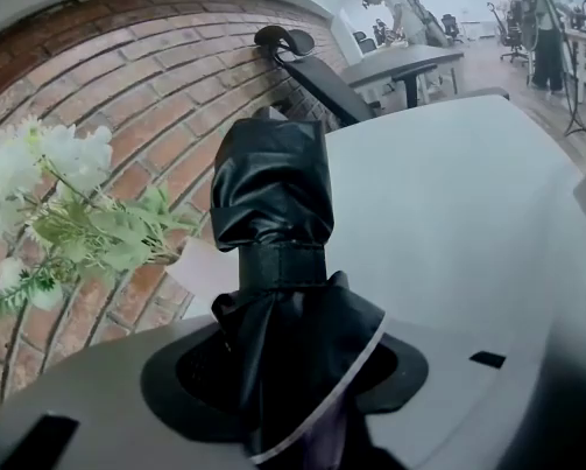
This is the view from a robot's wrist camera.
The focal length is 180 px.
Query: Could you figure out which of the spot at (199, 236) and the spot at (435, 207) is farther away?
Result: The spot at (199, 236).
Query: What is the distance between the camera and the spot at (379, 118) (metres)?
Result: 0.351 m, roughly.
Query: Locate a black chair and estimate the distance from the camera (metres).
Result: (303, 68), 0.403 m
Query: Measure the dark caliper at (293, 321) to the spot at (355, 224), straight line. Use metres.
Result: This image doesn't seem to have a dark caliper in it.
